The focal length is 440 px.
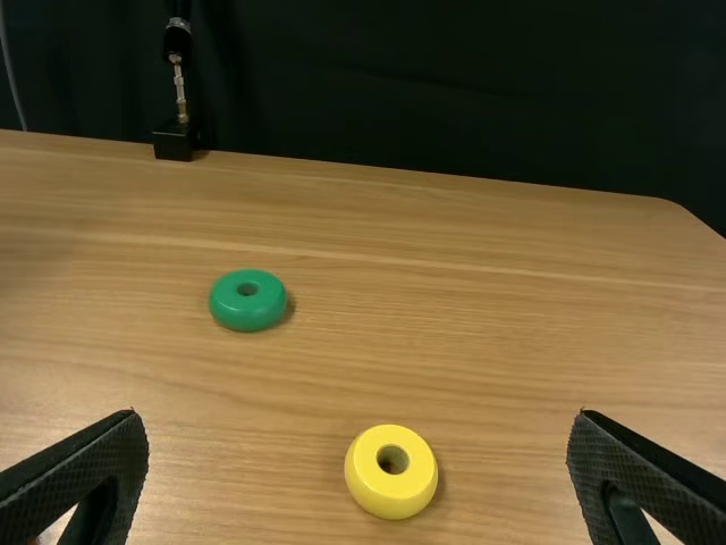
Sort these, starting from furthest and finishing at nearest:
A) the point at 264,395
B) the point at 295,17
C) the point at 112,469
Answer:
the point at 295,17
the point at 264,395
the point at 112,469

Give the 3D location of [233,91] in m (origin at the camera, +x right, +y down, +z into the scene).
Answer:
(-0.189, -0.283, 0.677)

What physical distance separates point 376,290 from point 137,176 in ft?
1.068

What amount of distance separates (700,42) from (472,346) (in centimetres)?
58.9

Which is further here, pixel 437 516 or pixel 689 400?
pixel 689 400

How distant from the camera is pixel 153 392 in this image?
0.271 metres

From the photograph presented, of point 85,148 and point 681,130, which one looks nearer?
point 85,148

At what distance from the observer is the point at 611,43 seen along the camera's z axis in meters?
0.600

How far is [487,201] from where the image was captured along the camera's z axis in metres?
0.548

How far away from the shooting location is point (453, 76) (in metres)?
0.639

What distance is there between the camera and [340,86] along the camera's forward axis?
2.167 feet

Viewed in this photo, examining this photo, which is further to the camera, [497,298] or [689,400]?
[497,298]

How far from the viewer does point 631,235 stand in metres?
0.514

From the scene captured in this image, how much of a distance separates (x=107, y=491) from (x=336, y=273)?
0.315 metres

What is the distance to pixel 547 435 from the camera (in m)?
0.274

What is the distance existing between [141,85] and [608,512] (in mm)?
768

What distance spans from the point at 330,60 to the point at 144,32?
10.56 inches

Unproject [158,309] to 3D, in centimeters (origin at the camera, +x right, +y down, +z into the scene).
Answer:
(-14.9, 2.6, 33.1)

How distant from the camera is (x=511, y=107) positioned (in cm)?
65.5

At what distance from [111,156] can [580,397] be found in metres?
0.573

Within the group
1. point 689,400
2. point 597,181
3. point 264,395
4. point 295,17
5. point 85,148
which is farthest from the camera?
point 597,181

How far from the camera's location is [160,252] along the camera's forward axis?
0.392 m

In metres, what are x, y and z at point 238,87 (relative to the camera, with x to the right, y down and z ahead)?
(-0.179, -0.286, 0.673)
